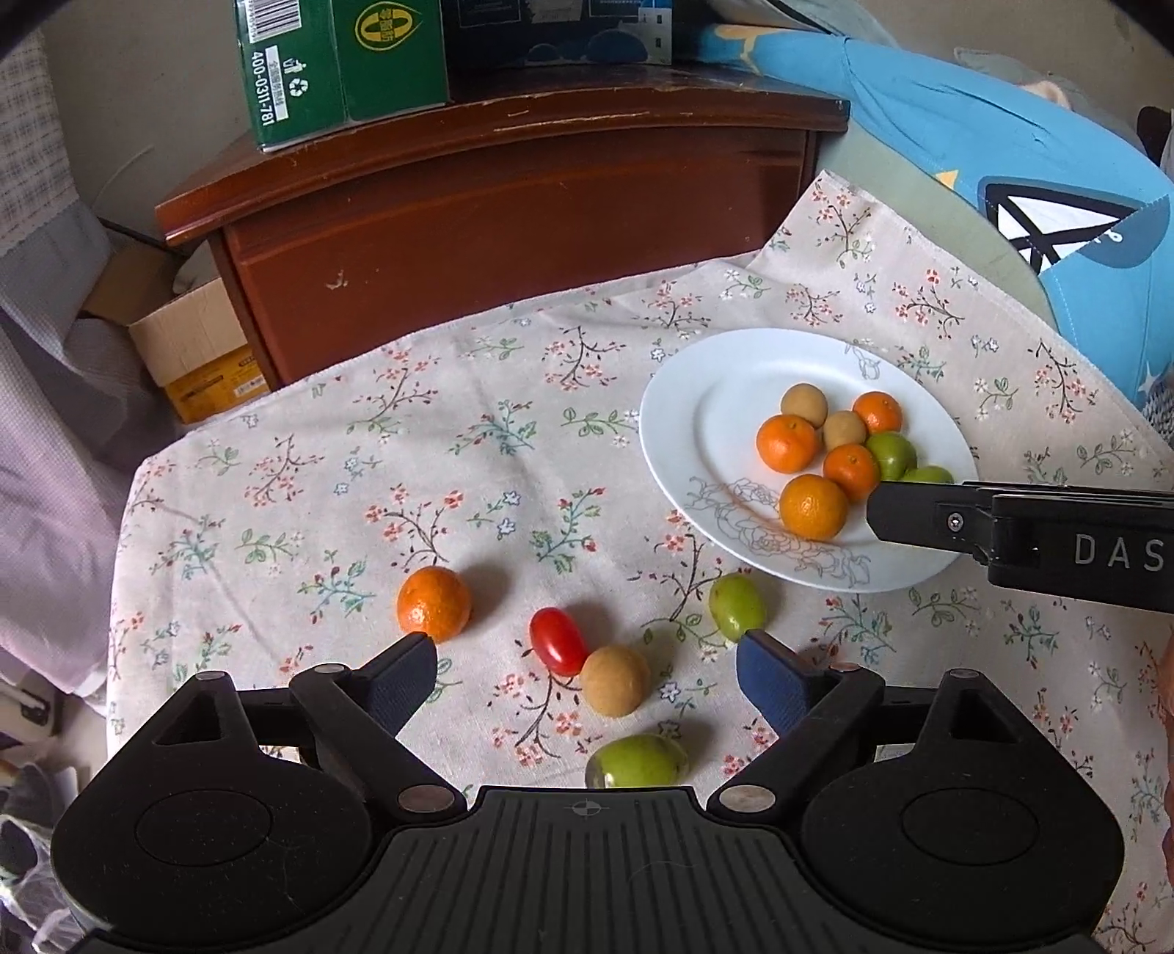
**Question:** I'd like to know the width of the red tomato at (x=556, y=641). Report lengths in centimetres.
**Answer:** 2.0cm

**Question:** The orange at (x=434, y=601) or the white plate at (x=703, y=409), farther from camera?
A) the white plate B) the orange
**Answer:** A)

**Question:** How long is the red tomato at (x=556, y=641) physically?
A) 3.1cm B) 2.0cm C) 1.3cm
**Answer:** A)

